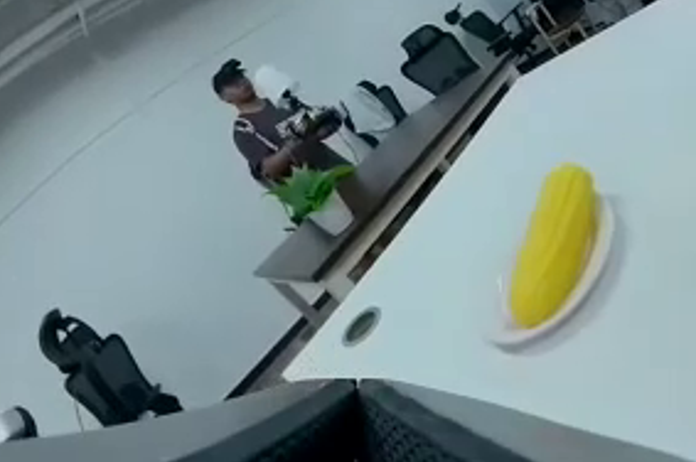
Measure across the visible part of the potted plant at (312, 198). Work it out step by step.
Physical size ≈ 18.4 cm
Edges: (276, 197), (342, 200)
Size in pixels = sqrt((342 - 276)^2 + (200 - 197)^2) = 66 px
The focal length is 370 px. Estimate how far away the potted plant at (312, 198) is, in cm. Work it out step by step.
Distance from the camera = focal length * physical size / size in pixels = 370 * 18.4 / 66 = 103.2 cm
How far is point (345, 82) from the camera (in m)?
3.469
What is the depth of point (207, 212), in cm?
275.9
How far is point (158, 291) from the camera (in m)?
2.499
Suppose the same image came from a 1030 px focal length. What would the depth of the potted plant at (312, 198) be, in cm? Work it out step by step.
Distance from the camera = focal length * physical size / size in pixels = 1030 * 18.4 / 66 = 287.2 cm
